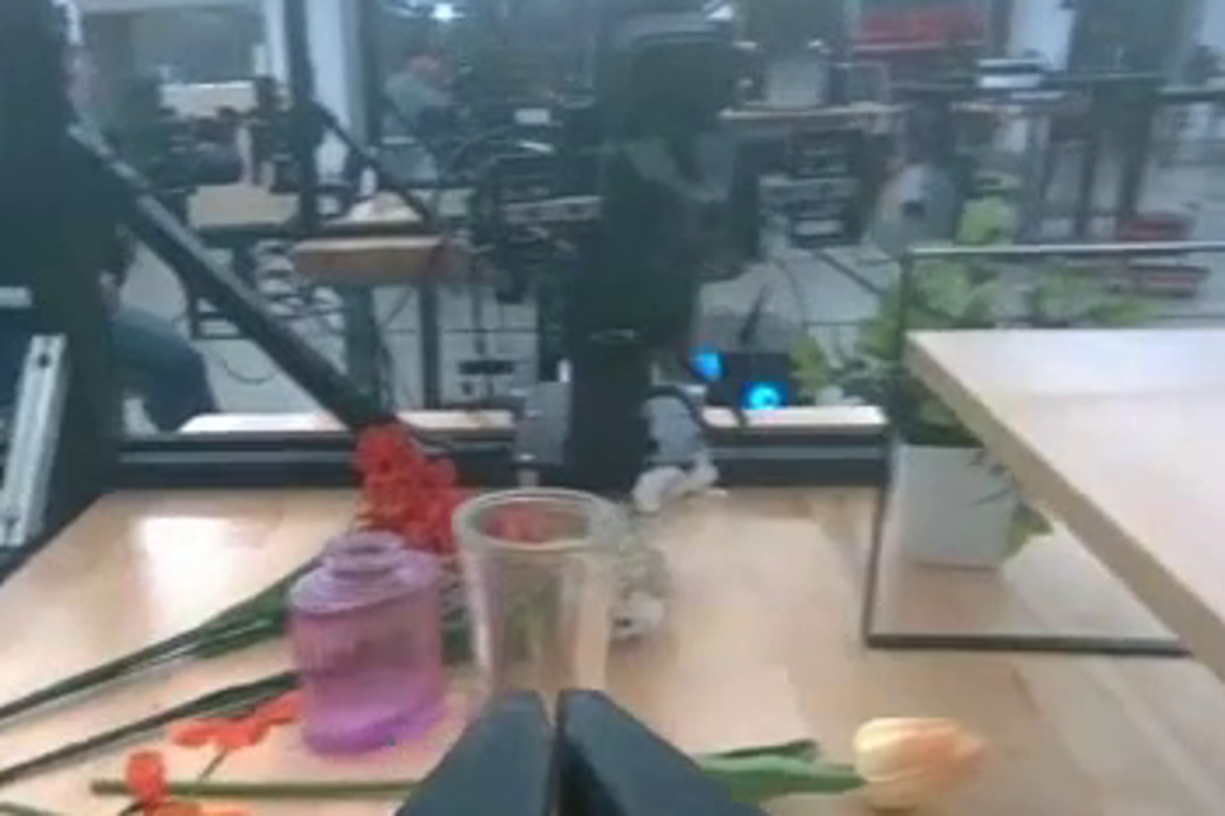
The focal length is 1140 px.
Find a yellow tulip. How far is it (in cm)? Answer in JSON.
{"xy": [922, 754], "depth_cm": 39.4}
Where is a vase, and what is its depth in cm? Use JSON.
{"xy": [953, 509], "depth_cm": 57.3}
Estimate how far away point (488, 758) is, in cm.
8.8
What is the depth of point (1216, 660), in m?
0.22
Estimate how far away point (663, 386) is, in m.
0.71
